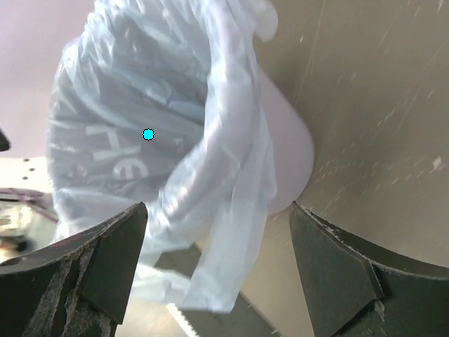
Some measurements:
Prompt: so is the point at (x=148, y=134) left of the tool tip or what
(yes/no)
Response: yes

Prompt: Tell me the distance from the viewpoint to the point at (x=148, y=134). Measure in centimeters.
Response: 33.9

